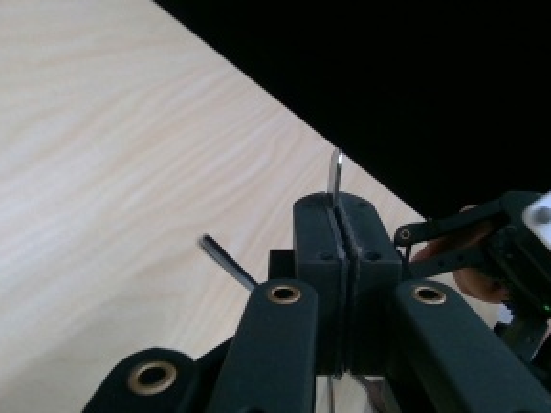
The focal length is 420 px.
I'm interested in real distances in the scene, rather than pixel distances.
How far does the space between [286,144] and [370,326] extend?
32.1 centimetres

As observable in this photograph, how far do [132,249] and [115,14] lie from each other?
26.9 cm

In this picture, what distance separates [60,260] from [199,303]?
7.2 cm

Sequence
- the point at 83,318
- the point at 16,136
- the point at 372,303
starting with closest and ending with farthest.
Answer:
1. the point at 372,303
2. the point at 83,318
3. the point at 16,136

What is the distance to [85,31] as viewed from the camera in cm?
34.7

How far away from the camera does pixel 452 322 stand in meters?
0.06

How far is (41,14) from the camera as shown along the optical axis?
1.087 ft

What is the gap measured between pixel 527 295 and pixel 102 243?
21.8 cm

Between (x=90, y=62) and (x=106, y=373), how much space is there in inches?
9.50

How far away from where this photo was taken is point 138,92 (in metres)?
0.33

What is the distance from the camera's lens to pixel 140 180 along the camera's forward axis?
10.50 inches

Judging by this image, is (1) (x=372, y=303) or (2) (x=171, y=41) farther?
(2) (x=171, y=41)

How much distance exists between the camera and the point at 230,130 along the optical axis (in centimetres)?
35.8

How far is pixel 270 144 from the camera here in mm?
377

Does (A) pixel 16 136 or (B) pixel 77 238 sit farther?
(A) pixel 16 136

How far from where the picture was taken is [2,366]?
0.540 feet

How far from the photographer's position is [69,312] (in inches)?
7.50

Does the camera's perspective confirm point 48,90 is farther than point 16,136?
Yes

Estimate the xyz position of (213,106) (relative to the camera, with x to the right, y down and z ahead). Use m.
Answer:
(-0.055, -0.090, 0.372)

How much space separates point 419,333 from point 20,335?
0.568 ft

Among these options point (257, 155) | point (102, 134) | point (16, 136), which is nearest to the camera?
point (16, 136)

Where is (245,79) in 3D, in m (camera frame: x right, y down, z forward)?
(-0.031, -0.135, 0.440)

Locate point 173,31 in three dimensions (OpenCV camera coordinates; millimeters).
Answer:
(-105, -180, 427)
